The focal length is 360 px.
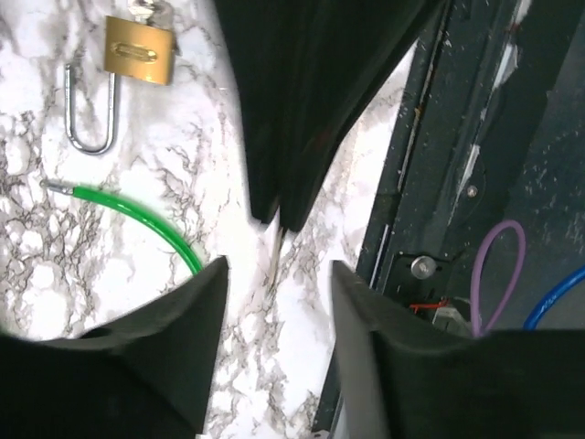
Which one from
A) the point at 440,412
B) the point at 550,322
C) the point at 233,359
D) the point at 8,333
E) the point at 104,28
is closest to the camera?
the point at 440,412

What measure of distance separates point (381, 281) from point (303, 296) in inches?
3.76

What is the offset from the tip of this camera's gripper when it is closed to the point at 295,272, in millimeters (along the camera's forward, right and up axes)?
(270, 7, -37)

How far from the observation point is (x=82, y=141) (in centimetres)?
34.9

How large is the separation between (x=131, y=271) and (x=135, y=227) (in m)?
0.055

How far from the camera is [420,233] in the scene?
1.346 ft

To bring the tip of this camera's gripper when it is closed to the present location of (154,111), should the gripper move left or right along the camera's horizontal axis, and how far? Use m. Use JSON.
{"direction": "left", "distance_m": 0.130}

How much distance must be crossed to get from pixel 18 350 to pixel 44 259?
0.440m

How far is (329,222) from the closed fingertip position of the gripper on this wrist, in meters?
0.254

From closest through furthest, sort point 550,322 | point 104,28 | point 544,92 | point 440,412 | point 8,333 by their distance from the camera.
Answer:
point 440,412
point 104,28
point 544,92
point 8,333
point 550,322

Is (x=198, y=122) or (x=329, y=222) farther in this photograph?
(x=329, y=222)

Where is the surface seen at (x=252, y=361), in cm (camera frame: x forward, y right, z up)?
(46.4, -5.5, -17.9)

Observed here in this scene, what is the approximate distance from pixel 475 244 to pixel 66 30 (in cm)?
47.0

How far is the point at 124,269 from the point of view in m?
0.404

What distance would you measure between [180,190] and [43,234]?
159 millimetres

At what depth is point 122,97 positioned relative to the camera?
33.7 cm

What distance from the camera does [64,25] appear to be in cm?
31.3

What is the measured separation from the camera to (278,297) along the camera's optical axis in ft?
1.412

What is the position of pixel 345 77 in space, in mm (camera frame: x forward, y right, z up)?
(62, 9, 26)

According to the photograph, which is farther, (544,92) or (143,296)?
(143,296)

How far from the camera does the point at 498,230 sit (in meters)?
0.408

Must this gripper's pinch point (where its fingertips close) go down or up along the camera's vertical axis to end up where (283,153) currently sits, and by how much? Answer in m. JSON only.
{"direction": "up", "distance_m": 0.033}

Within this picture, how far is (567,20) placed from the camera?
0.335 m

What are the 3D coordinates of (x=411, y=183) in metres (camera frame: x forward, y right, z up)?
(0.389, 0.127, 0.044)

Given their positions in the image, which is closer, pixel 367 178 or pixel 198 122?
pixel 198 122

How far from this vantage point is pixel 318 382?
0.071 meters

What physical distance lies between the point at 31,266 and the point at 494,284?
54.3 cm
